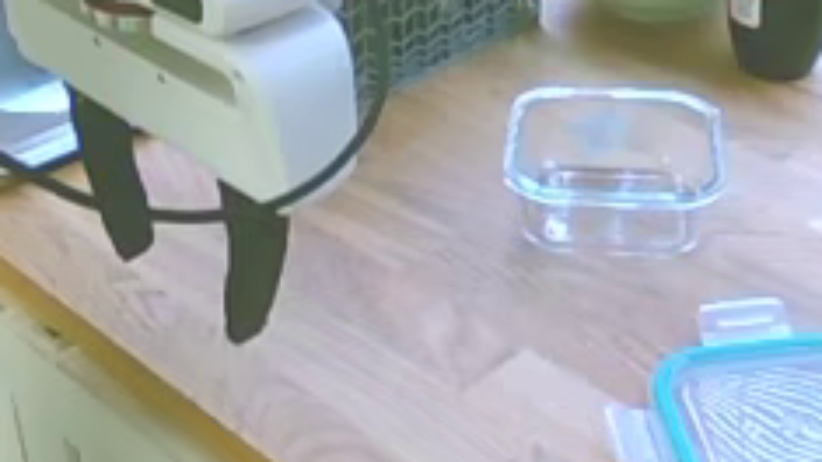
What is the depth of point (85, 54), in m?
0.59
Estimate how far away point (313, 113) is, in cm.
51.5
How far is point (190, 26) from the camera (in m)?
0.51
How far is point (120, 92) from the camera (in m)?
0.58
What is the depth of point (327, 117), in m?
0.52
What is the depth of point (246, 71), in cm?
49.8
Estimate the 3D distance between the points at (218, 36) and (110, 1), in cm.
6.4
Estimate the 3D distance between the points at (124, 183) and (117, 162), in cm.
1.3
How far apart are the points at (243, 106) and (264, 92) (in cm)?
2.7
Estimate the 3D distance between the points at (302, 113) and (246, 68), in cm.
2.8
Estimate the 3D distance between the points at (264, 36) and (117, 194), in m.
0.18
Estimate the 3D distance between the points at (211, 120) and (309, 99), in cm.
5.2
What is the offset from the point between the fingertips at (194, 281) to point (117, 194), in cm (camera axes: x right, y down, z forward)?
-3.6, -4.1, -0.2
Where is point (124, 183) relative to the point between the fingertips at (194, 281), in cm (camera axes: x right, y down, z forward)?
-3.3, -4.6, -0.1
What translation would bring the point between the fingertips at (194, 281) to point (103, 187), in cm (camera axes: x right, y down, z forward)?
-4.3, -4.5, 0.0
